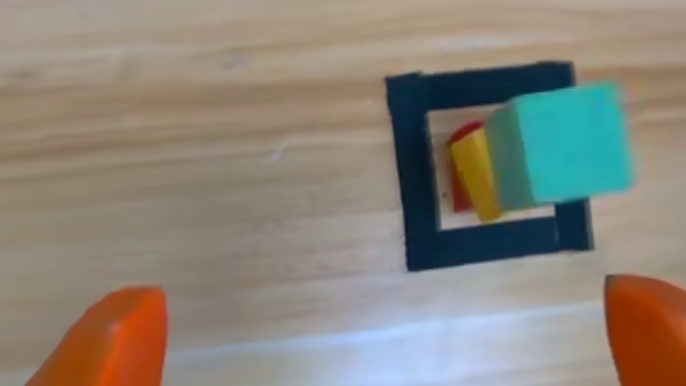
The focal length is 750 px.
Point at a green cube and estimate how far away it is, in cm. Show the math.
Location: (558, 144)
Endpoints: (549, 92), (569, 200)
Size in pixels = sqrt((569 - 549)^2 + (200 - 92)^2) = 110 px
Real size: about 4.0 cm
Distance from the camera = focal length * real size / size in pixels = 750 * 4.0 / 110 = 27.3 cm
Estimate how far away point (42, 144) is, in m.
0.37
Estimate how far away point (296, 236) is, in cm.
38.2
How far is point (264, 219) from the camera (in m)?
0.38
